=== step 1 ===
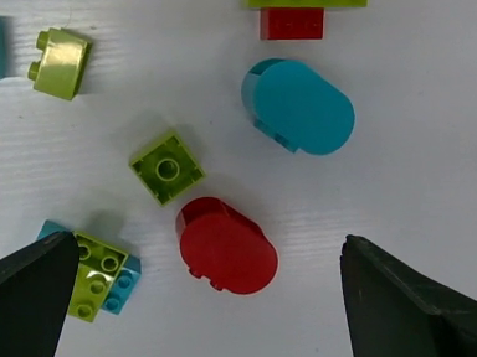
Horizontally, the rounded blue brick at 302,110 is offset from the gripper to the right.
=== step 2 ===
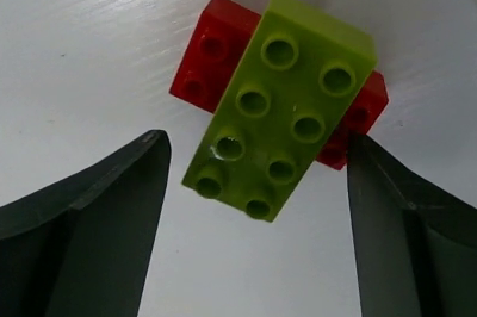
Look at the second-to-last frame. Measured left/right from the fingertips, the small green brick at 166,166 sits 25 mm left.
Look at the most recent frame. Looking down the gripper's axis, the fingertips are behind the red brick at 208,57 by 13 mm.
